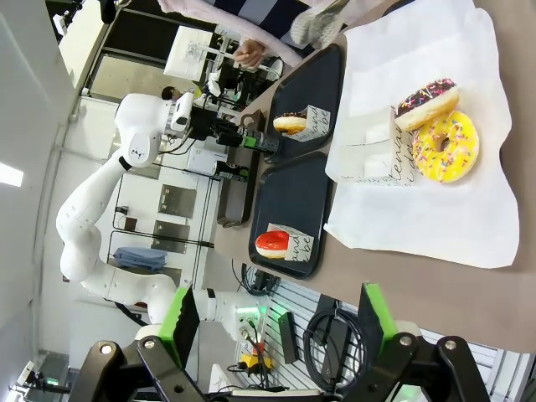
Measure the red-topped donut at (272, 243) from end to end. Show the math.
Real size ~ 5.5 cm
Edges: (272, 231), (272, 258)
Apparent size = 258 - 231 = 27 px
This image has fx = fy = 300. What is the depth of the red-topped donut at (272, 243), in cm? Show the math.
Depth = focal length * real size / apparent size = 300 * 5.5 / 27 = 61.1 cm
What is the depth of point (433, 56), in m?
0.362
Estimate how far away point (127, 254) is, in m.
3.812
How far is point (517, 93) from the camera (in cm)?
25.2
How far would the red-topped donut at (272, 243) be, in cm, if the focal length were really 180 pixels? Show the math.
Depth = focal length * real size / apparent size = 180 * 5.5 / 27 = 36.7 cm
